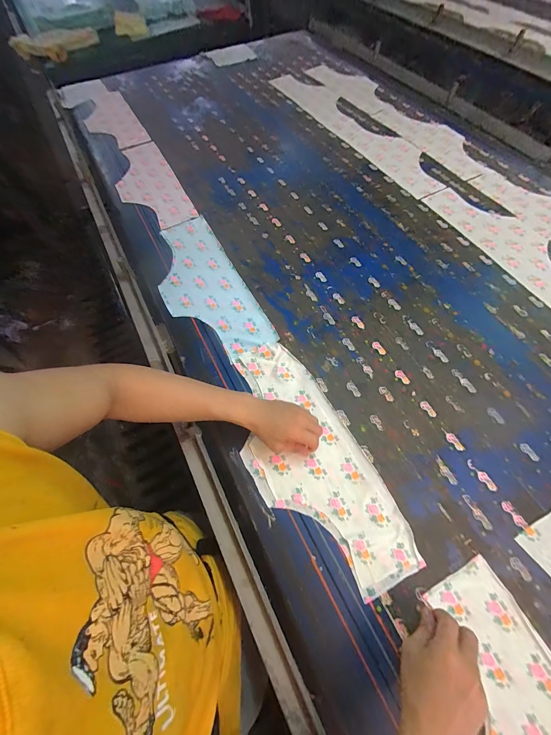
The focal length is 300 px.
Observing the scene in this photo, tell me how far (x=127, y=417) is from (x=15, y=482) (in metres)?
0.214

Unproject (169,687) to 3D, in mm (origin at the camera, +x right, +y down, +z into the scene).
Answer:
(-98, 295, 273)

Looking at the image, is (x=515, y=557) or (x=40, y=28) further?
(x=40, y=28)

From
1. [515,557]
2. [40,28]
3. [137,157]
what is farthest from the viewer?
[40,28]

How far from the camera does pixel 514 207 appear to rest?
0.843 meters

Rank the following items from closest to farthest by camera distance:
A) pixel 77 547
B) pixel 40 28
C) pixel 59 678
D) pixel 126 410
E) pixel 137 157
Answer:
1. pixel 59 678
2. pixel 77 547
3. pixel 126 410
4. pixel 137 157
5. pixel 40 28

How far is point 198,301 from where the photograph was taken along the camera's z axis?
0.707m

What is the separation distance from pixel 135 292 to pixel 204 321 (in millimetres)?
209

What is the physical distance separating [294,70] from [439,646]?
217.2 cm

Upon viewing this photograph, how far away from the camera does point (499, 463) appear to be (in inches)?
20.33

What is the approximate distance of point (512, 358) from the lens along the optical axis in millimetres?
617

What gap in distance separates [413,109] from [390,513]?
1506mm

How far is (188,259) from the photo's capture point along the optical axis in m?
0.772

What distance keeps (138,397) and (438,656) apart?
469 mm

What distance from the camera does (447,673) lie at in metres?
0.318

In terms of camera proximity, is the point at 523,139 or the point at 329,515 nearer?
the point at 329,515

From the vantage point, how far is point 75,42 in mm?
1800

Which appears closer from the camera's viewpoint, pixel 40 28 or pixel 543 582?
pixel 543 582

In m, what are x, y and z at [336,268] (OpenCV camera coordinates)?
(0.155, -0.249, 0.746)

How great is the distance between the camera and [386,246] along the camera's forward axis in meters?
0.779

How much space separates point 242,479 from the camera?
0.525 metres

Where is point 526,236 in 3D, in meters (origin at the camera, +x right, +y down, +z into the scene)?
(0.662, -0.345, 0.779)

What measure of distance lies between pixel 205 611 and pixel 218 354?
1.411 feet
